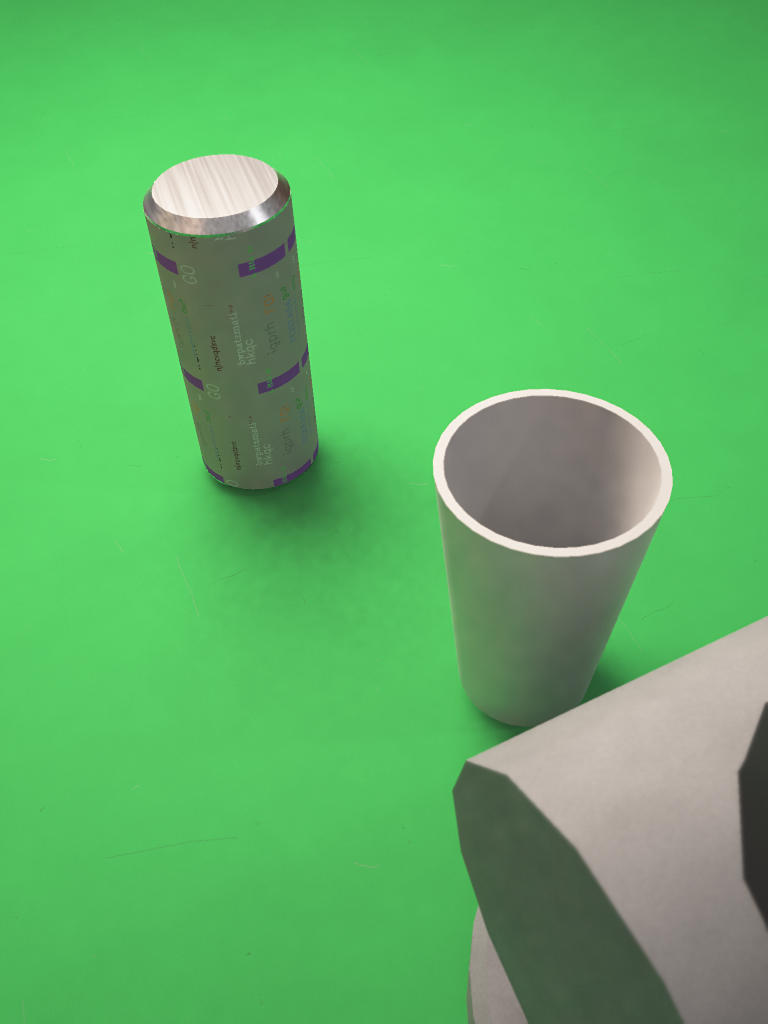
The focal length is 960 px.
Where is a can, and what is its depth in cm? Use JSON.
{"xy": [237, 315], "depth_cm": 35.1}
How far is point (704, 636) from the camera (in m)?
0.365
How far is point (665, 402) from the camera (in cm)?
45.6
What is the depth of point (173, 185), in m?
0.342
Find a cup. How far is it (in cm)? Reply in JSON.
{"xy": [543, 498], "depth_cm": 32.8}
